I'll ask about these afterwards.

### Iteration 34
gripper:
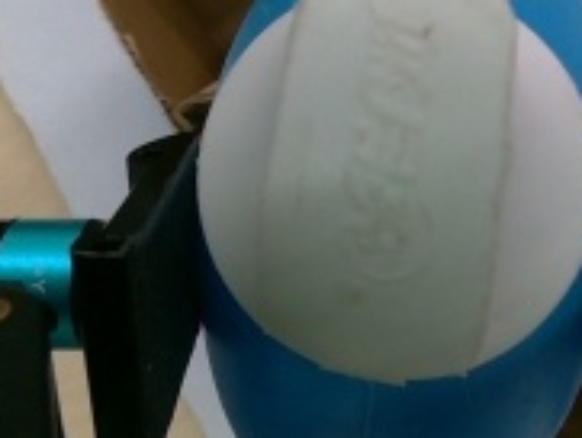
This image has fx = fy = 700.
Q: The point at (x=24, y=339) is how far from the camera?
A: 0.069 metres

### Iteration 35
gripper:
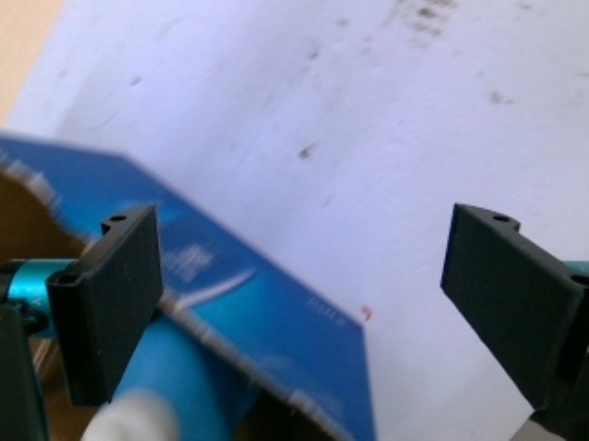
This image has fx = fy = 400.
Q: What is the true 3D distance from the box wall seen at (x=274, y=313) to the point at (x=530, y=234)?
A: 0.204 metres
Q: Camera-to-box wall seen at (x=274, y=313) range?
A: 0.233 metres
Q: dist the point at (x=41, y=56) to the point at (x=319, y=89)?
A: 0.245 metres
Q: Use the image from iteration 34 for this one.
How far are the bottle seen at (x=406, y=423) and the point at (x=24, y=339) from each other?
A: 0.045 metres
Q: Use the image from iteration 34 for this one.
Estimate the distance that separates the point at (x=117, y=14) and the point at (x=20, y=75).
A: 0.216 metres
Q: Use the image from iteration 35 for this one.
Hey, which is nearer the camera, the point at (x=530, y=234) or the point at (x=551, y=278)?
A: The point at (x=551, y=278)
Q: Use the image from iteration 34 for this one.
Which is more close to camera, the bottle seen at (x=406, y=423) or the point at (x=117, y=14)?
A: The bottle seen at (x=406, y=423)
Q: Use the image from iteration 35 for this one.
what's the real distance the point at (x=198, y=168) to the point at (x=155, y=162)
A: 0.038 metres
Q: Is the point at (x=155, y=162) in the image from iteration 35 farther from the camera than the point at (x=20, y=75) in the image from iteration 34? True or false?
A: False
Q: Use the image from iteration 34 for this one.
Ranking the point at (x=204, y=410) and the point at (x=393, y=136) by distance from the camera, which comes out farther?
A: The point at (x=204, y=410)
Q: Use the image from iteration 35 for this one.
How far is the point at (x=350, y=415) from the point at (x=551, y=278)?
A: 0.137 metres
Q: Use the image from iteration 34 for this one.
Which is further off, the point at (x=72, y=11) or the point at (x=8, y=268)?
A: The point at (x=72, y=11)
